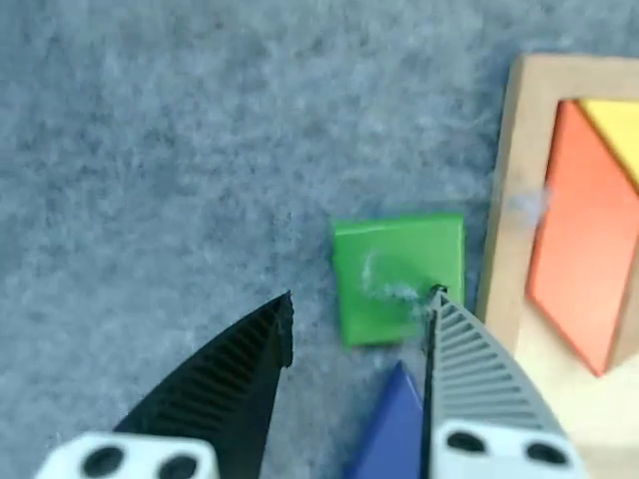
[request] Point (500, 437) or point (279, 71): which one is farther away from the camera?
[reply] point (279, 71)
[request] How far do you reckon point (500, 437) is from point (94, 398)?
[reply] 123 mm
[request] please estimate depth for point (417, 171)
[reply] 122 mm
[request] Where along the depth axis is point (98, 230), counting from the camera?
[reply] 130 mm
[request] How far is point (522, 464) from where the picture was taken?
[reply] 68 mm
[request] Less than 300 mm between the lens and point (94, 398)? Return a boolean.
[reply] true
